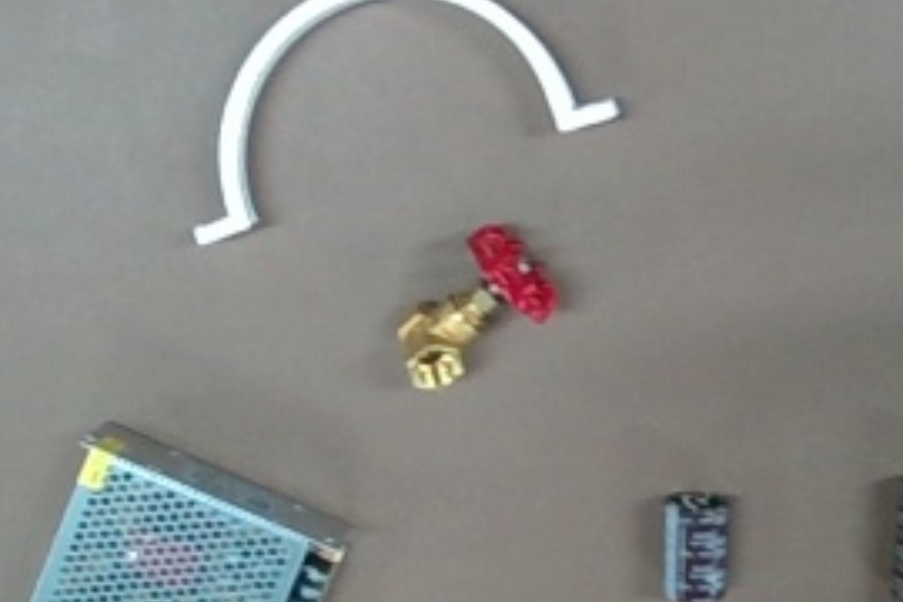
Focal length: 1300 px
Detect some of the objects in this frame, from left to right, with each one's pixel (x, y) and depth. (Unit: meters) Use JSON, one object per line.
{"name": "brass valve", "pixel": [436, 336], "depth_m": 0.590}
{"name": "black cylindrical capacitor", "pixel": [700, 523], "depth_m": 0.606}

